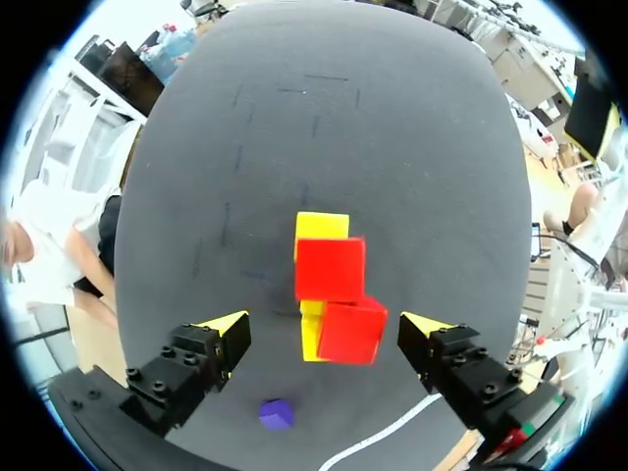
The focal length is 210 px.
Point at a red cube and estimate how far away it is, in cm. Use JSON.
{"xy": [330, 264], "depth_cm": 9.2}
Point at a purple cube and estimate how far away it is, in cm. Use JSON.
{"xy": [276, 412], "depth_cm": 17.5}
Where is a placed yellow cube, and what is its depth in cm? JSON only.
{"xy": [312, 225], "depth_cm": 12.7}
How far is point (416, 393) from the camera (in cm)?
20.5
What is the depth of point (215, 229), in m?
0.21
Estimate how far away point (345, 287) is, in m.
0.09
